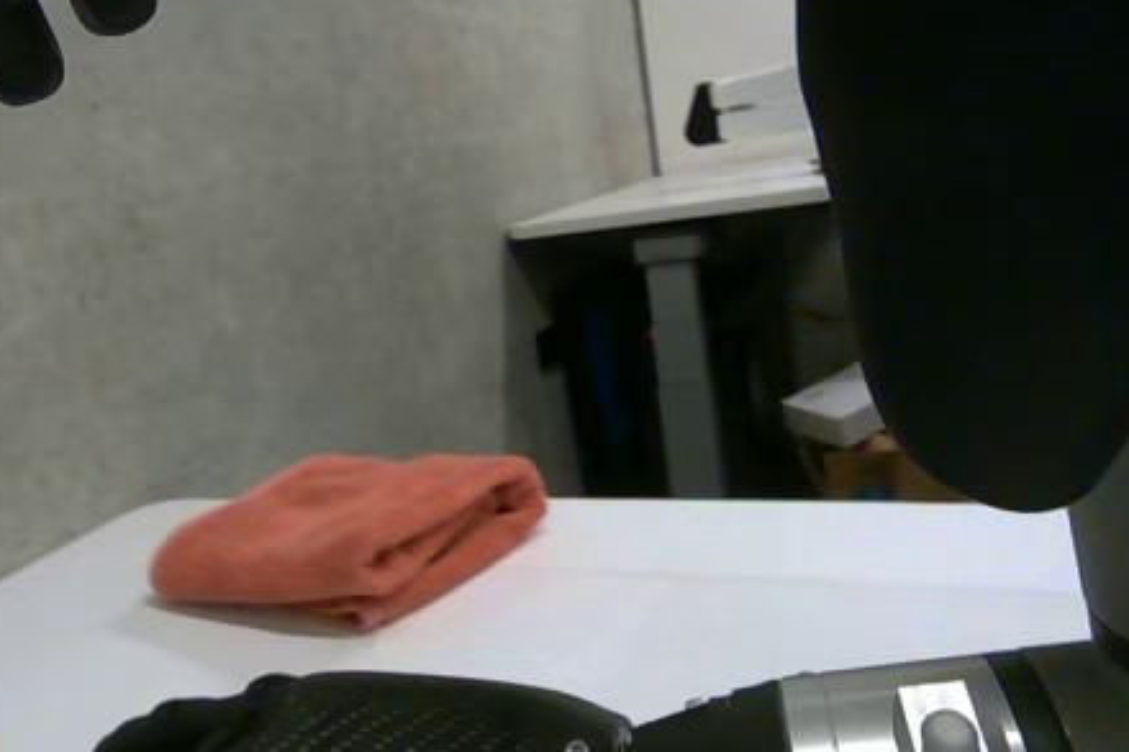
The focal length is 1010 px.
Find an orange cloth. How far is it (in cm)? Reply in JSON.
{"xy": [352, 540], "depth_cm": 60.0}
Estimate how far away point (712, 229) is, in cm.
175.3
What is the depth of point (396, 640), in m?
0.59
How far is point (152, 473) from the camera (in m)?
1.00
